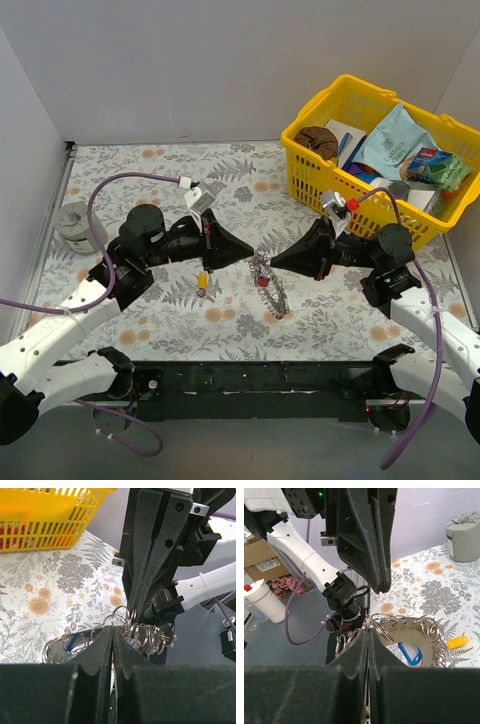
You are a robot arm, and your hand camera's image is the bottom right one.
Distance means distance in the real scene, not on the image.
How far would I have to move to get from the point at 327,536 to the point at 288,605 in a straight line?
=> 31.2 cm.
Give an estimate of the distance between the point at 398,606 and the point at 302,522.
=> 47.6 cm.
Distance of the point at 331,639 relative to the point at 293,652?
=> 13.7 cm.
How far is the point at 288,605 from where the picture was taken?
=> 47.8 cm.
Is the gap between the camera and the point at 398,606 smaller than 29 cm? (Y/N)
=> N.
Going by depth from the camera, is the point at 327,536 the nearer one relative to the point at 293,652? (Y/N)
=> Y.
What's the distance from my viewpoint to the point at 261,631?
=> 78.9 cm.
